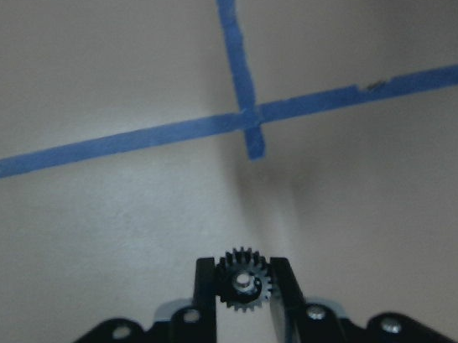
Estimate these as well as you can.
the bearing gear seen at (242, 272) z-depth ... 14 centimetres
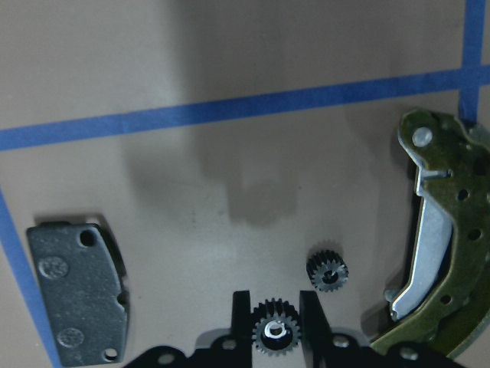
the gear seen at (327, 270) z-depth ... 20 centimetres
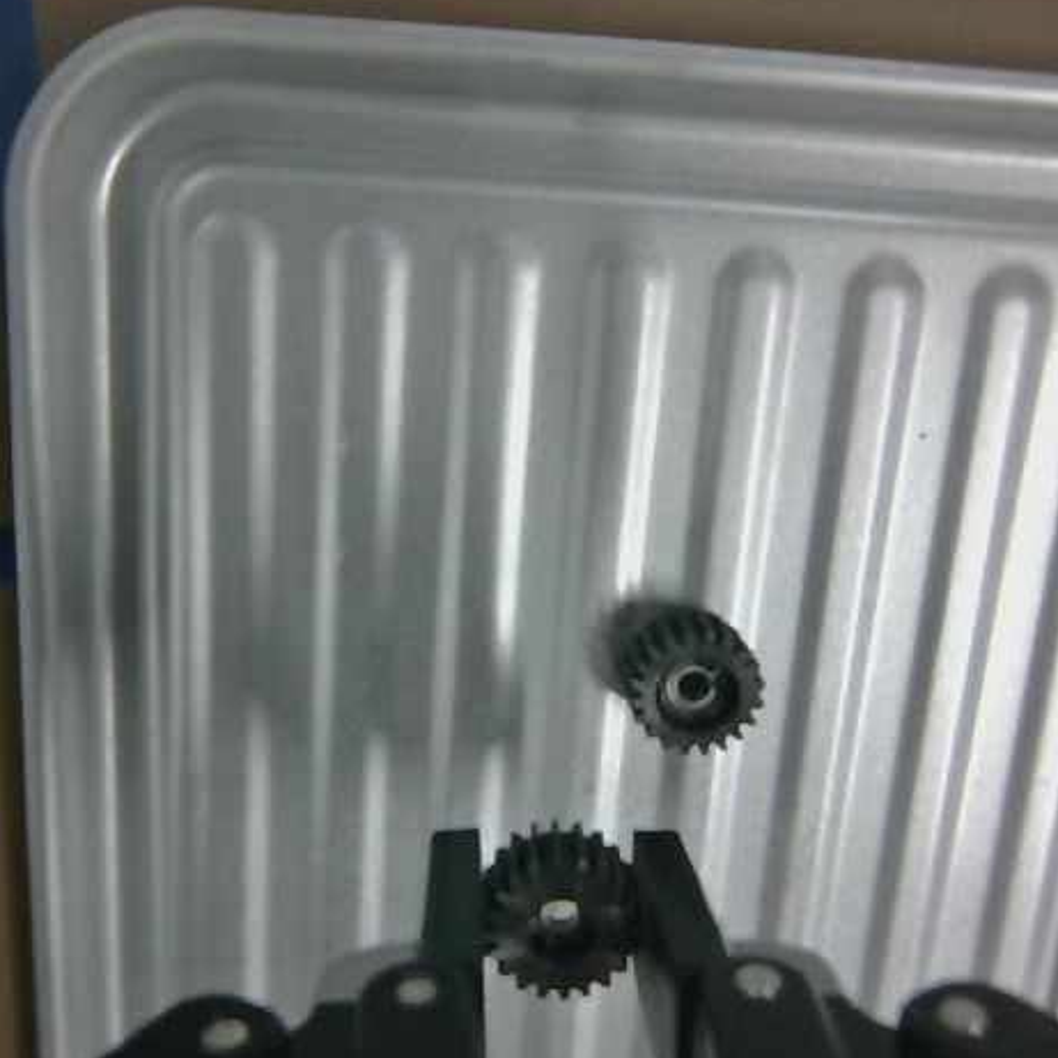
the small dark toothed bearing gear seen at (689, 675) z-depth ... 21 centimetres
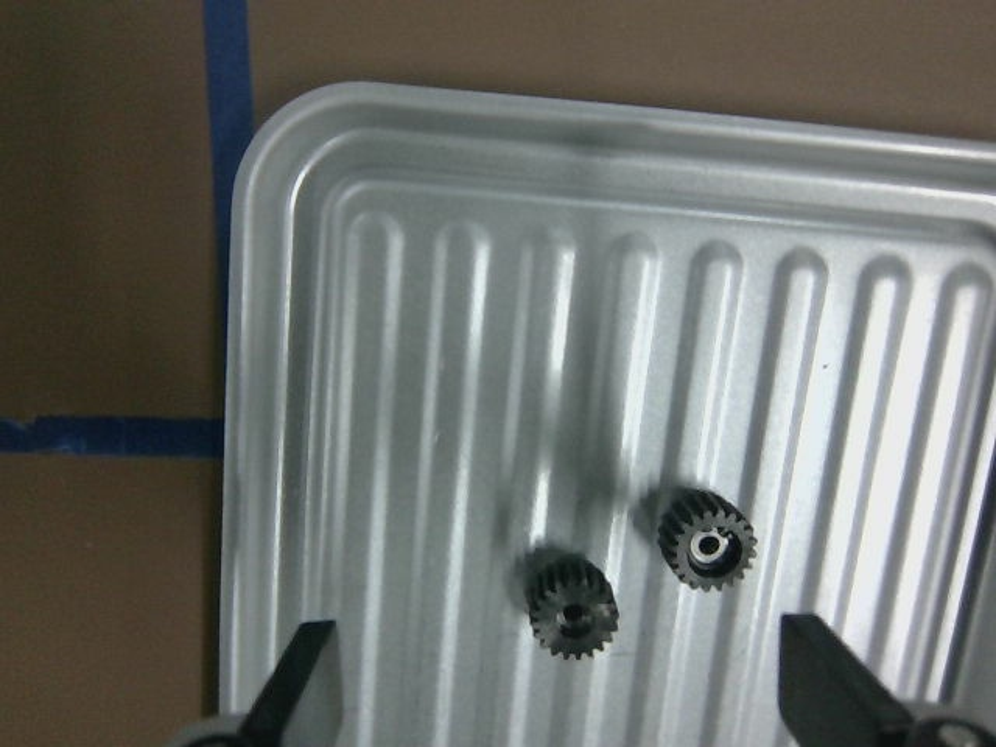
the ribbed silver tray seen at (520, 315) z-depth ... 17 centimetres
